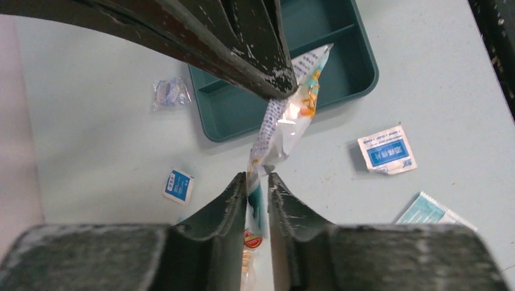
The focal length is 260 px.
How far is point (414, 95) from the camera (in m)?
0.28
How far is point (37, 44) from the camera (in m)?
0.50
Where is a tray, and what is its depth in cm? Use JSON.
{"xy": [320, 21], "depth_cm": 31.5}
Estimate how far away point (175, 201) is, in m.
0.38
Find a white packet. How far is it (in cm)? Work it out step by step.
Location: (290, 112)
Edge pixels: (261, 126), (297, 140)
Apparent span = √((297 − 261)² + (140 − 126)²) = 39 px
Physical span ≈ 1.8 cm
Depth = focal length × physical span ÷ apparent span = 260 × 1.8 ÷ 39 = 12.0 cm
